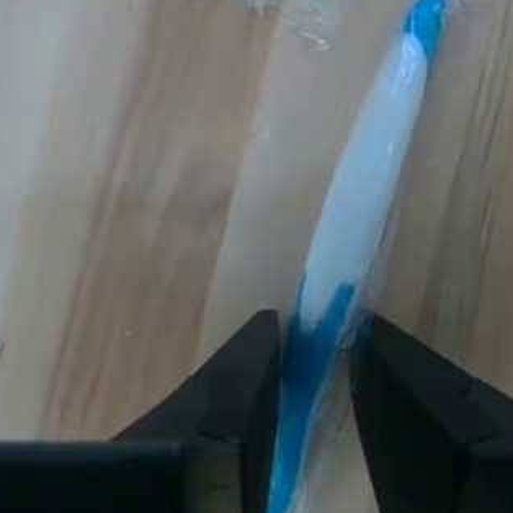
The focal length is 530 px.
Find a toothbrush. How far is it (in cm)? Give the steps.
Position in the image: (358, 203)
Opposite edges: (312, 245), (373, 262)
Size in the image = sqrt((373 - 312)^2 + (262 - 245)^2) = 63 px
Physical size ≈ 1.3 cm
Distance from the camera = focal length * physical size / size in the image = 530 * 1.3 / 63 = 10.9 cm
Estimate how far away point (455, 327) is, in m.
0.109
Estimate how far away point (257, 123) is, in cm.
11.2
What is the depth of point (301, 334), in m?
0.103
